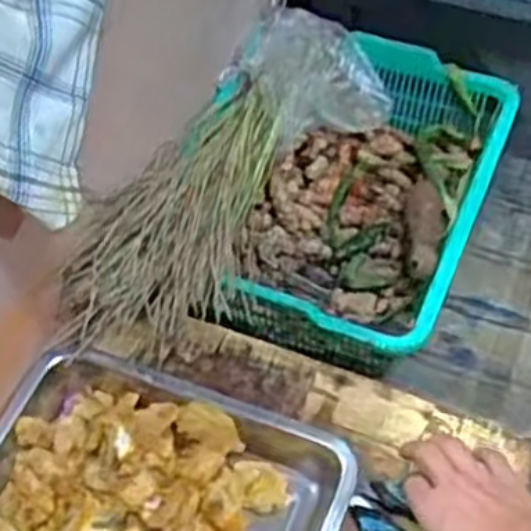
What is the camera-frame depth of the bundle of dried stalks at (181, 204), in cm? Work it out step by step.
Opposite edges: (277, 115), (64, 330)
Actual size across the view ≈ 29.5 cm
Apparent size = √((277 − 64)² + (330 − 115)²) = 303 px
Focal length ≈ 890 px
Distance = focal length × actual size ÷ apparent size = 890 × 29.5 ÷ 303 = 86.7 cm
